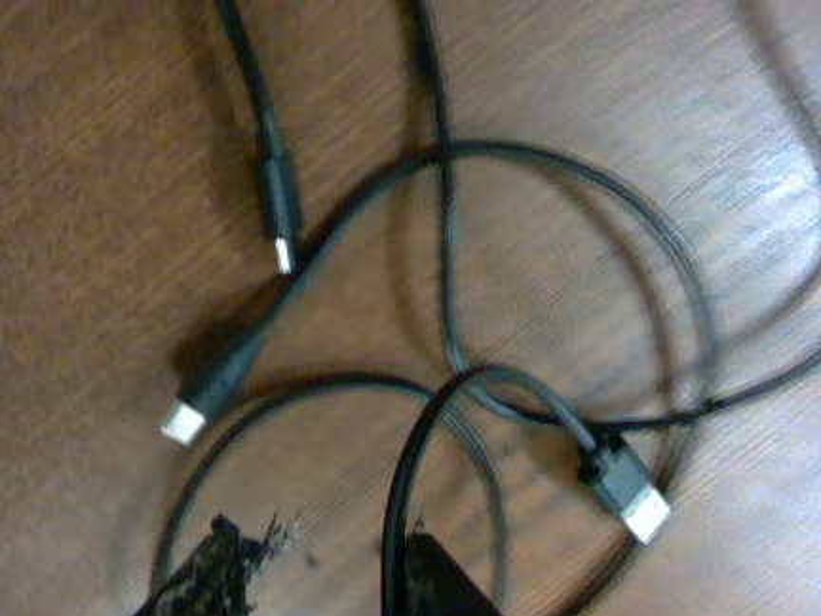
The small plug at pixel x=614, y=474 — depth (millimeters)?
155 mm.
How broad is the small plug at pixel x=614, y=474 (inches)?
0.6 in.
